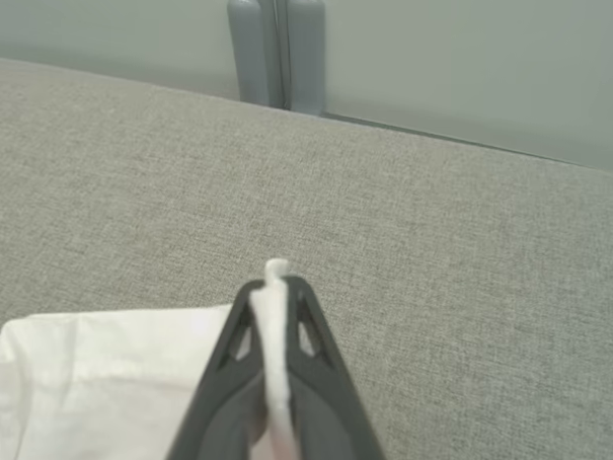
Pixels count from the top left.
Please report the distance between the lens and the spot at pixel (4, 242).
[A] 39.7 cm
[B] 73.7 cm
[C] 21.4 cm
[C]

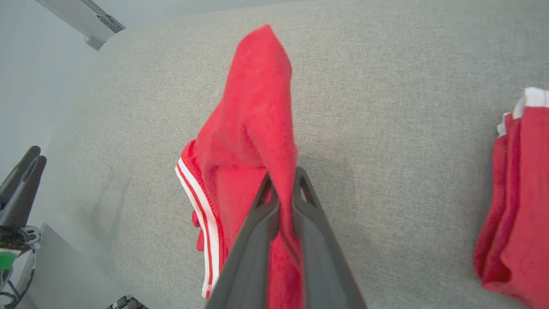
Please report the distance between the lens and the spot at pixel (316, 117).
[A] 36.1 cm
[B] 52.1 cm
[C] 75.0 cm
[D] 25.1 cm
[D]

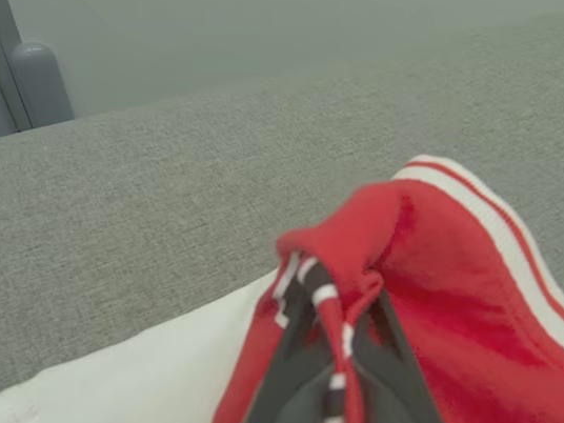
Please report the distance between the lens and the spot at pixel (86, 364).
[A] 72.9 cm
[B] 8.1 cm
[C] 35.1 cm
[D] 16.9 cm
[D]

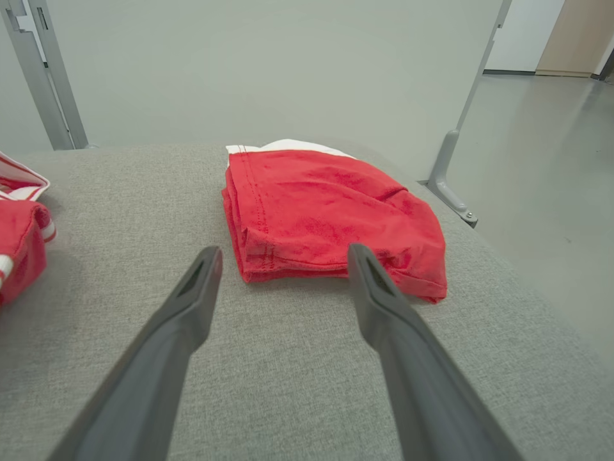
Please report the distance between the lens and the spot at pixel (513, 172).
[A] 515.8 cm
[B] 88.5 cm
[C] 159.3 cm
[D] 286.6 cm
[C]

